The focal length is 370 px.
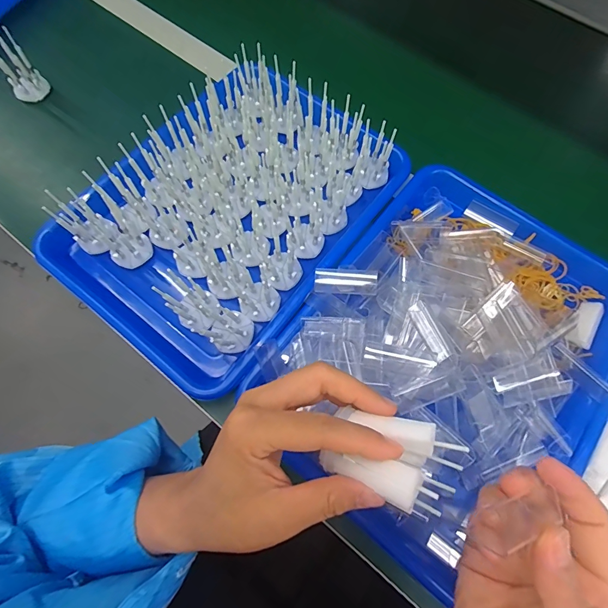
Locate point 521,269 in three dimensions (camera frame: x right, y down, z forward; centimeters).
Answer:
(21.9, -3.5, 36.5)

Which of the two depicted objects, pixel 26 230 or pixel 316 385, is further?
pixel 26 230

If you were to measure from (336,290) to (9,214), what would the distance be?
1.231ft

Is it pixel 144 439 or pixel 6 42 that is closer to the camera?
pixel 144 439

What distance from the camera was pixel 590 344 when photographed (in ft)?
1.123

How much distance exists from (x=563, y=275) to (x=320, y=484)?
333 millimetres

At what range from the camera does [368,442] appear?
7.55 inches

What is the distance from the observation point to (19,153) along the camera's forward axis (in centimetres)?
42.7

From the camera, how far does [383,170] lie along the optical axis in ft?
1.313

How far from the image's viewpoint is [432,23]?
49.05 inches

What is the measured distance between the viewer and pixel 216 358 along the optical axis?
34.8cm

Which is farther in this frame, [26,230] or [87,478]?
[26,230]

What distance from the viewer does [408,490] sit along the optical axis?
18.4 centimetres

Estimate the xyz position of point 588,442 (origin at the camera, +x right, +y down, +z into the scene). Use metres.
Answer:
(0.234, 0.113, 0.304)

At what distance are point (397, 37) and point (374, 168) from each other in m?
1.193

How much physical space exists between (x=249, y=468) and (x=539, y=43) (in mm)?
1598

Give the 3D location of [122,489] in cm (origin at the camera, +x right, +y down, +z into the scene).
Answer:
(-11.5, 11.8, 24.5)

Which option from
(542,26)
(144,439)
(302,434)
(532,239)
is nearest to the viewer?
(302,434)

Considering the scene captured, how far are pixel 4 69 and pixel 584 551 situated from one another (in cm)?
66.2

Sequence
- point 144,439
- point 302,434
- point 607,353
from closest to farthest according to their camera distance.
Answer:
point 302,434 < point 144,439 < point 607,353

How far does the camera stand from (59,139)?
43.3cm

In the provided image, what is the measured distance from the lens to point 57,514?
0.827 feet

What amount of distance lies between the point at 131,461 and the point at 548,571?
9.73 inches
